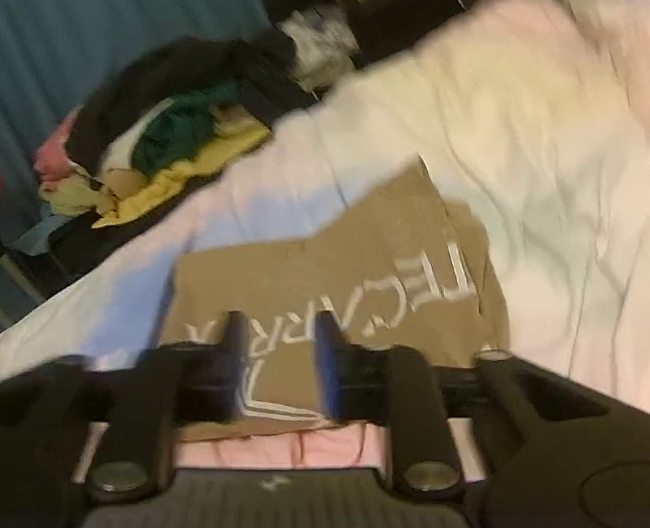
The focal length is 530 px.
Prompt: If you stretched a string from the spot at <435, 290> straight to the spot at <421, 96>, how long would it be?
Response: ~11.8 in

Prompt: Looking at this photo, what's the depth of the spot at <421, 96>?
Response: ~22.9 in

Prompt: Which object has the greater depth, the spot at <435, 290> or the spot at <169, 206>?
Response: the spot at <169, 206>

Prompt: Please tell me the depth of the spot at <629, 219> as seen from the camera.
Response: ~14.2 in

Prompt: Let me check the distance from the spot at <93, 161> to the spot at <629, 219>.
Response: ~44.5 in

